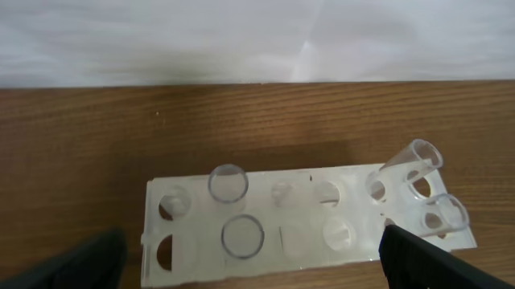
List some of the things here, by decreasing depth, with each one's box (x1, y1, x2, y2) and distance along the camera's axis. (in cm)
clear plastic tube: [208, 164, 249, 204]; 15.0 cm
white test tube rack: [142, 140, 476, 287]; 14.4 cm
clear plastic tube: [221, 214, 265, 260]; 14.3 cm

